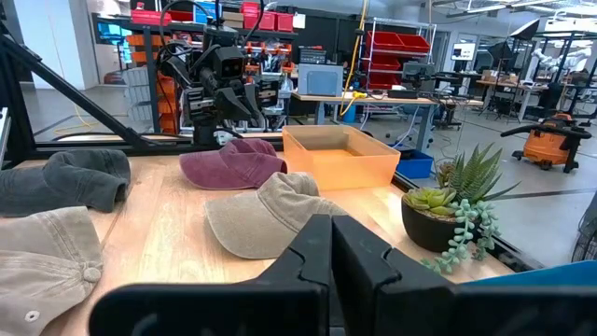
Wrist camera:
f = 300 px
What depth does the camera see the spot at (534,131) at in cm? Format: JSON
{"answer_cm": 337}
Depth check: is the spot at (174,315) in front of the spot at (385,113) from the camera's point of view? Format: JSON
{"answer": true}
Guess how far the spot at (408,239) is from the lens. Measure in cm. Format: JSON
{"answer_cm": 43}
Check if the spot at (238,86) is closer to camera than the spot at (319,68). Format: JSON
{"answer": true}
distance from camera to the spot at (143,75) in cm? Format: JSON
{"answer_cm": 253}
